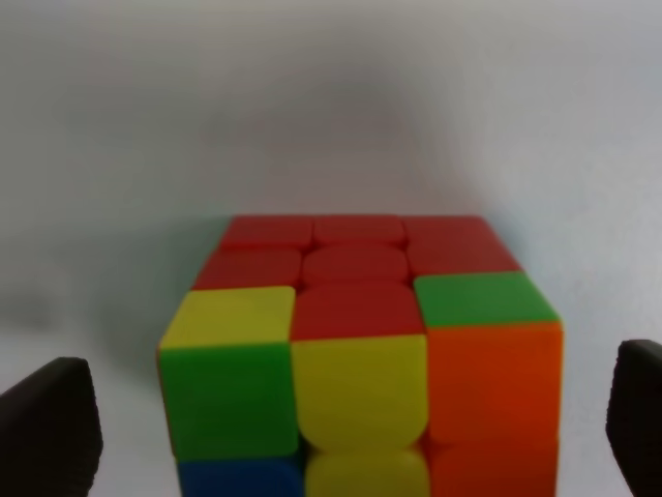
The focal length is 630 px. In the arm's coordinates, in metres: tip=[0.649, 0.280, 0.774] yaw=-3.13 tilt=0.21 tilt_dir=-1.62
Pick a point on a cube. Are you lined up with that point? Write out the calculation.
Cube: at (223, 344)
Where the gripper would land: (353, 396)
Offset right in the image ≈ -0.019 m
Offset up in the image ≈ 0.023 m
Image right, in the arm's axes = (cos(yaw), sin(yaw)) = (cos(-3.13), sin(-3.13)) = (-1.000, -0.012)
Image up, in the arm's axes = (-sin(yaw), cos(yaw)) = (0.012, -1.000)
Move = offset right × image right + offset up × image up = -0.019 × (-1.000, -0.012) + 0.023 × (0.012, -1.000) = (0.019, -0.023) m
Target = tip + move = (0.649, 0.280) + (0.019, -0.023) = (0.668, 0.257) m
Distance to move = √(0.019² + (-0.023)²) = 0.030 m
Lined up (within 0.02 m)? 0.030 ≥ 0.02, so no
